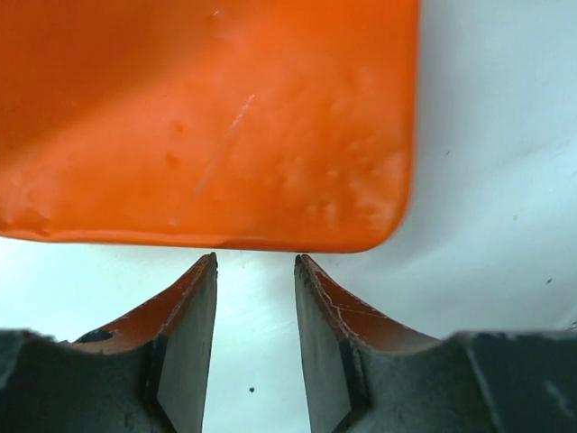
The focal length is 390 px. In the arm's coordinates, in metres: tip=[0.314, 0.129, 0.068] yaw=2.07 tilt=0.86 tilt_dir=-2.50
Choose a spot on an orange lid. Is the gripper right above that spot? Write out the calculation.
Orange lid: at (189, 122)
Going straight down, the gripper lands at: (257, 259)
Offset right in the picture ≈ -0.027 m
Offset up in the picture ≈ 0.055 m
Picture right, in the arm's axes = (cos(yaw), sin(yaw)) = (cos(2.07), sin(2.07)) = (-0.479, 0.878)
Picture up, in the arm's axes = (-sin(yaw), cos(yaw)) = (-0.878, -0.479)
Move = offset right * picture right + offset up * picture up = -0.027 * (-0.479, 0.878) + 0.055 * (-0.878, -0.479) = (-0.035, -0.050) m
Goal = tip + move = (0.314, 0.129) + (-0.035, -0.050) = (0.279, 0.079) m
Length of the move = sqrt((-0.035)^2 + (-0.050)^2) = 0.061 m
Lined up (within 0.02 m)? 0.061 >= 0.02, so no
